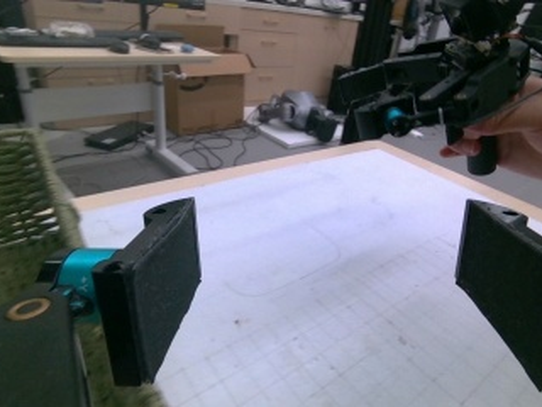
(1) What's nearer the camera in this picture, the white mat at x=315, y=255 or point x=221, y=285?
A) the white mat at x=315, y=255
B) point x=221, y=285
Solution: B
(2) Would you say point x=415, y=221 is behind point x=288, y=17, depth-wise, from the camera's view?
A) No
B) Yes
Solution: A
(3) Which of point x=236, y=389 or point x=402, y=278 is the shorter distance from the camera?
A) point x=402, y=278
B) point x=236, y=389
Solution: B
(4) What is the distance between the white mat at x=315, y=255 and point x=119, y=301, measured point to point?
A) 70.8 cm
B) 36.1 cm
Solution: B
(5) Tell me the distance from the viewpoint to point x=107, y=95.
A) 183.7 cm
B) 107.1 cm
Solution: A
(6) Estimate how far from the lens point x=119, y=301 is.
A) 27.5 cm
B) 3.4 cm
C) 13.7 cm
D) 6.9 cm
Solution: D
